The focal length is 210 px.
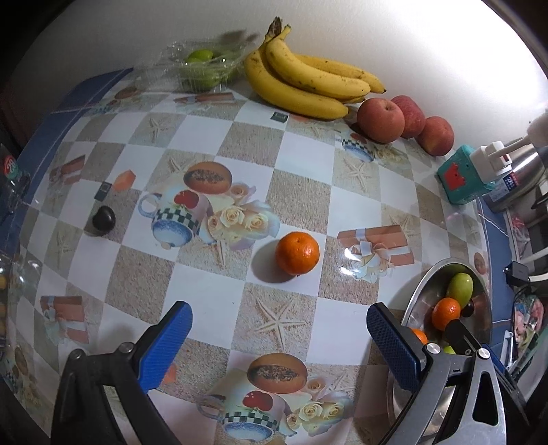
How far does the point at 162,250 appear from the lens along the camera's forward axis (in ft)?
0.574

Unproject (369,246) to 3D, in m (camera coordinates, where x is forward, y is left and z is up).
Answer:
(0.210, -0.098, -0.006)

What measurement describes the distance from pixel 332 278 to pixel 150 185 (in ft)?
0.692

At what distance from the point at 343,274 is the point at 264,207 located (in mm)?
101

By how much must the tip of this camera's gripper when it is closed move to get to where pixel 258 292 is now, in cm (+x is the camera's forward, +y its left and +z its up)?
(4.8, 1.6, -1.0)

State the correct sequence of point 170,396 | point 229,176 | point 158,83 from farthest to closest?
point 158,83 → point 229,176 → point 170,396

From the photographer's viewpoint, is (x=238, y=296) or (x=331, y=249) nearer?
(x=238, y=296)

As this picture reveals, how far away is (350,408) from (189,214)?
0.251 meters

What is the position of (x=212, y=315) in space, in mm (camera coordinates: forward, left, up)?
(165, 55, -63)

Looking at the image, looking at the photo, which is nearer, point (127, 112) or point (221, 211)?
point (221, 211)

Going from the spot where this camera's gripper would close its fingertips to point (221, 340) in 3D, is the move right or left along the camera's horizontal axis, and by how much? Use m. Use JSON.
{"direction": "left", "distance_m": 0.047}

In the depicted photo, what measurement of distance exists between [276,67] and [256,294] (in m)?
0.285

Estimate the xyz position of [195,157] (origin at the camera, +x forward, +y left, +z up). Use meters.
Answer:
(0.209, 0.092, 0.093)

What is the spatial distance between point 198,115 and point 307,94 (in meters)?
0.148

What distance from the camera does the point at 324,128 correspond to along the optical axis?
256 mm

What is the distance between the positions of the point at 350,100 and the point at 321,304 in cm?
29.2

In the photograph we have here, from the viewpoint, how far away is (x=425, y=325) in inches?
7.56

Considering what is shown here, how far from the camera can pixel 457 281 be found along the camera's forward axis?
0.188m

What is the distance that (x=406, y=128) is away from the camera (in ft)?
0.878

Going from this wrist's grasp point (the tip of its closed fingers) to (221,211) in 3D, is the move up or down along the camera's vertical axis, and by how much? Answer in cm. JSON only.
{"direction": "up", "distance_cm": 6.3}

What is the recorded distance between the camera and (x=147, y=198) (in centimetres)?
18.7

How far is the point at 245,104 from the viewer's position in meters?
0.249

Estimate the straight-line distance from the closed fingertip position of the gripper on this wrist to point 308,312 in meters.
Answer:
0.063

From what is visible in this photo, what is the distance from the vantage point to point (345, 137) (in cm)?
25.6

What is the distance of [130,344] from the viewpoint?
0.064 metres

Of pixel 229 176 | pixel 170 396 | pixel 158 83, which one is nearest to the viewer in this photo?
pixel 170 396

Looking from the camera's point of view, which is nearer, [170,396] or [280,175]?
[170,396]
